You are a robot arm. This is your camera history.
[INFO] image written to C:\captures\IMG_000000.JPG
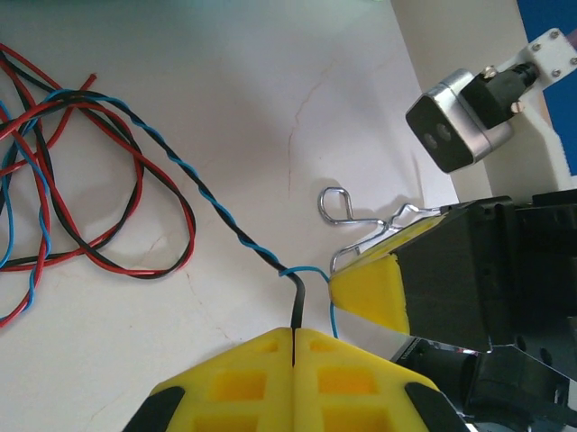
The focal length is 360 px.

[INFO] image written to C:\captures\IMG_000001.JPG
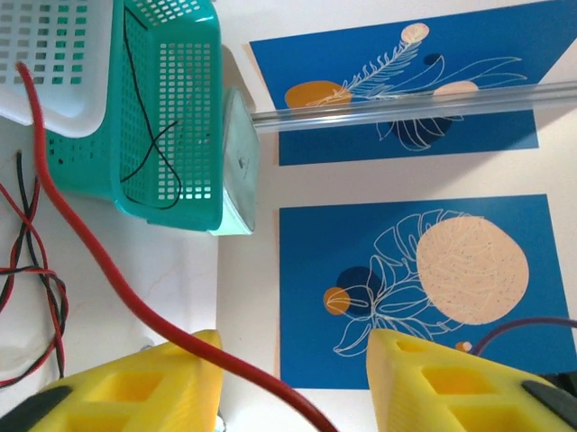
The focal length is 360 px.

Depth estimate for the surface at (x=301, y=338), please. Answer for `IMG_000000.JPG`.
84 mm
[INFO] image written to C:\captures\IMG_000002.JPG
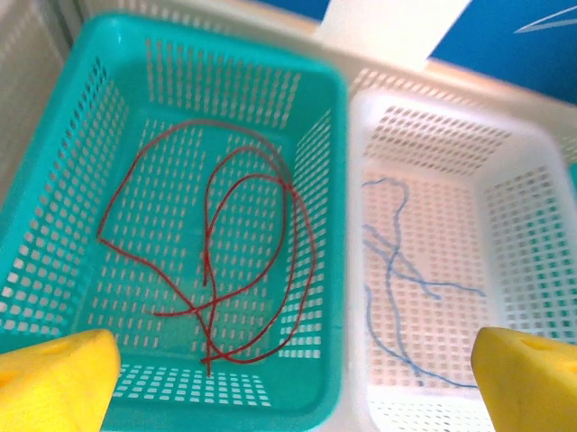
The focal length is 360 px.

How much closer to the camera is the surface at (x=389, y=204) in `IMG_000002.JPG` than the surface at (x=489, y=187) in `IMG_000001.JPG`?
369 mm
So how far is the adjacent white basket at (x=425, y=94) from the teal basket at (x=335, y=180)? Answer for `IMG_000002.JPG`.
188 mm
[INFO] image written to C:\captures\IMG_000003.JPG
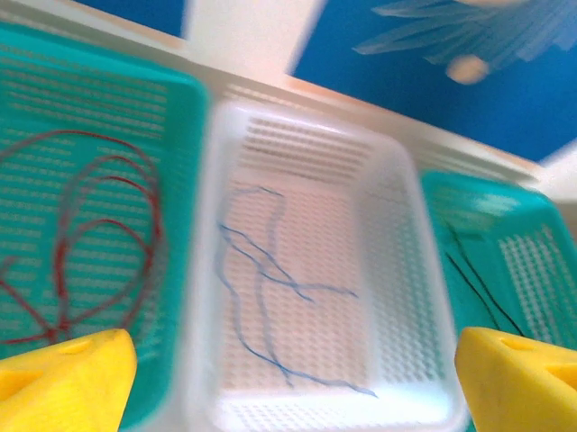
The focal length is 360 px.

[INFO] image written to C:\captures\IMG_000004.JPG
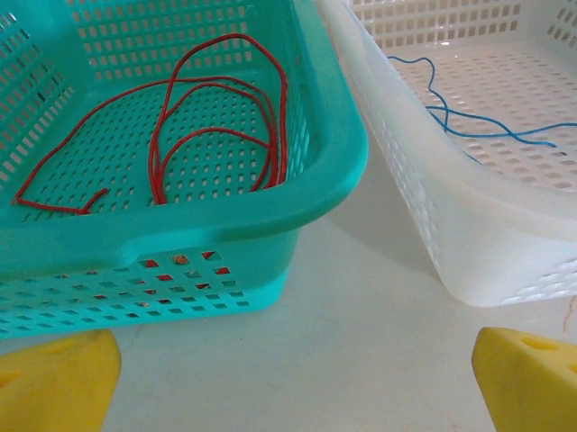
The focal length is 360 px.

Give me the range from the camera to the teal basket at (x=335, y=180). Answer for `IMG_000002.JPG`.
332 mm
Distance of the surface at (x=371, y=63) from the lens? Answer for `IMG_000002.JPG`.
408 mm
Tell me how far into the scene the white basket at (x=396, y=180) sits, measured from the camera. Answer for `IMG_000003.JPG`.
468 mm
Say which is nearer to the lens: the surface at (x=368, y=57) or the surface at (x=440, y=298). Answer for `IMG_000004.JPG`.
the surface at (x=368, y=57)
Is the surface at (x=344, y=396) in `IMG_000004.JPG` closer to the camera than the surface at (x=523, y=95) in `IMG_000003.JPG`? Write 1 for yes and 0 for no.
1
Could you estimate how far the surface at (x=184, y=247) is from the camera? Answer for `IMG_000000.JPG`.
268 mm
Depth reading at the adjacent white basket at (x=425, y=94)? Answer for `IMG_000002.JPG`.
422 mm
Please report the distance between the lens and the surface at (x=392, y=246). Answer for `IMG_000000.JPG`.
164 mm
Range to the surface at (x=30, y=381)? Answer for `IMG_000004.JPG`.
68 mm
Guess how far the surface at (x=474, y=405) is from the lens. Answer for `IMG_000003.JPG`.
86 mm
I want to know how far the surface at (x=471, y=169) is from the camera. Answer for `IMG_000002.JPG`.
477 mm
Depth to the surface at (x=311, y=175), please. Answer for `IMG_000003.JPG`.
509 mm
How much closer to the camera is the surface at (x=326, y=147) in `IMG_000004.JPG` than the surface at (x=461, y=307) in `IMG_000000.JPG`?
48 mm
